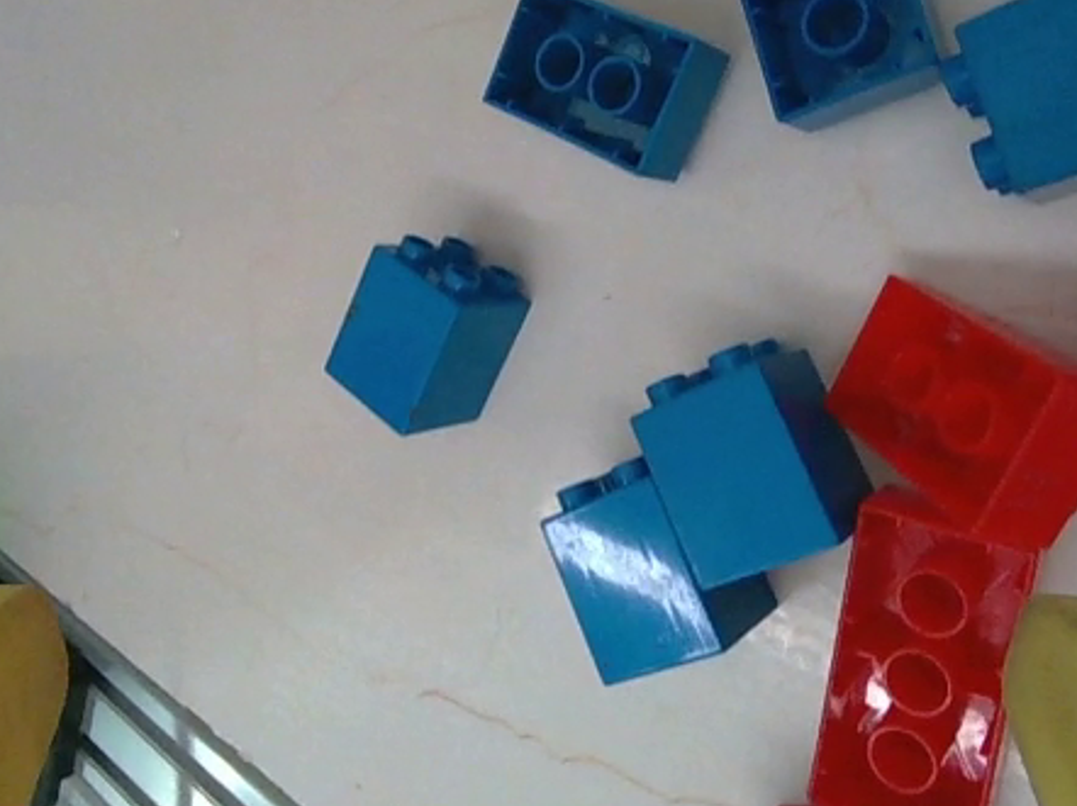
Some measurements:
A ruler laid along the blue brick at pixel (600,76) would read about 5.1 centimetres.
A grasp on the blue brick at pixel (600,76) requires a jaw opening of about 3.1 centimetres.
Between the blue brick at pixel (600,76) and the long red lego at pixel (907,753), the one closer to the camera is the long red lego.
